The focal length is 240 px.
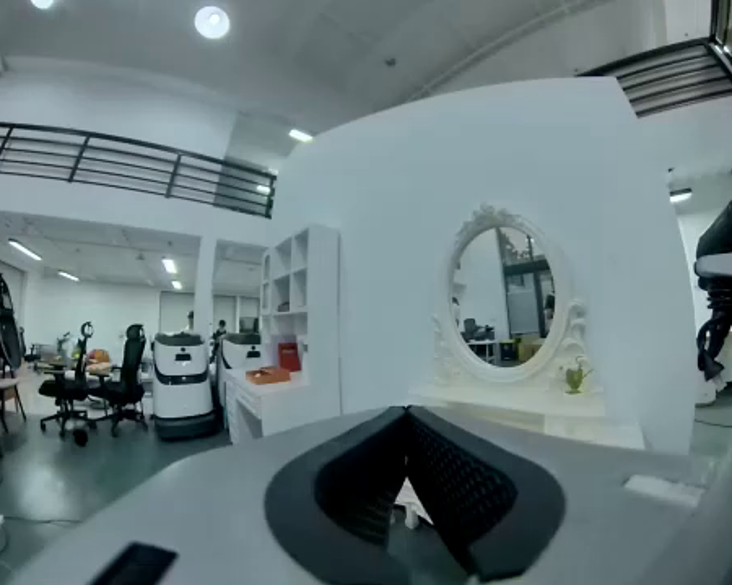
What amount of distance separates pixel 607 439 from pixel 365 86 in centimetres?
571.1

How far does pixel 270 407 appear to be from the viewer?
4.770 feet

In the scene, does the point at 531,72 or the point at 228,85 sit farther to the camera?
the point at 228,85

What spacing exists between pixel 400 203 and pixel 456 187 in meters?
0.388

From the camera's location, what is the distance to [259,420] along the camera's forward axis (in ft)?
4.694

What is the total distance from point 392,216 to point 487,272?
0.719 m

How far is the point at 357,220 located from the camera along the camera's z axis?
5.759 feet

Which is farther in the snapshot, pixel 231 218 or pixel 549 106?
pixel 231 218

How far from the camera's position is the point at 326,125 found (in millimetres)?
4601

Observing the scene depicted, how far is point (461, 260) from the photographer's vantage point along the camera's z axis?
104.3 cm

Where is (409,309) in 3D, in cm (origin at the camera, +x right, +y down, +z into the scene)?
(22.7, 9.2, 129.6)

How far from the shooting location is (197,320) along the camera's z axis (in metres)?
2.990

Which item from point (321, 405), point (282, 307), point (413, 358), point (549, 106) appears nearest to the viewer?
point (549, 106)

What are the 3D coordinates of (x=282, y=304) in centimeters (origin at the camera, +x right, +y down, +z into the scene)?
(-74.4, 11.0, 219.1)

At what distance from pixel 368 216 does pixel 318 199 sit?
930mm

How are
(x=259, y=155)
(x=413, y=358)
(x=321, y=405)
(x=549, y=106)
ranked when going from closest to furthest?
1. (x=549, y=106)
2. (x=413, y=358)
3. (x=321, y=405)
4. (x=259, y=155)

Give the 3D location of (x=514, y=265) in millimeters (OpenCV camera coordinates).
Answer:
(576, -103, 846)

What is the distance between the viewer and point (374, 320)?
4.994 feet

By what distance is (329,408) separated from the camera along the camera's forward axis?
172.1cm

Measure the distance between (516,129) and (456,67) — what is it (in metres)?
4.244

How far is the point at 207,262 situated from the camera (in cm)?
315.4

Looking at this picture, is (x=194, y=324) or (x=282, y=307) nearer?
(x=282, y=307)

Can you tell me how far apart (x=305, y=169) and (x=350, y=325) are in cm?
207.9
